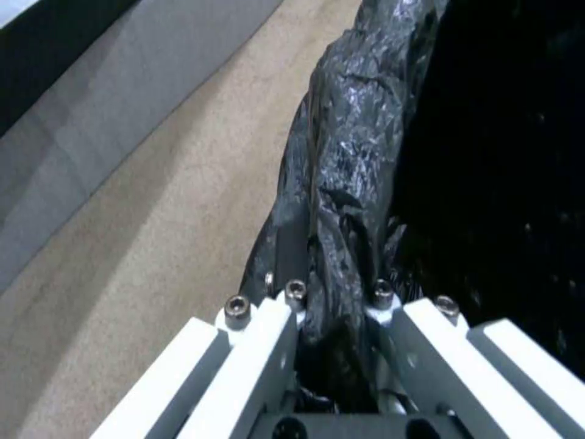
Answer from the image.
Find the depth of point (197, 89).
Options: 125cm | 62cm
62cm

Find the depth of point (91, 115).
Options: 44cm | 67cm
44cm

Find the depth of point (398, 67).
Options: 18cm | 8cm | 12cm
12cm

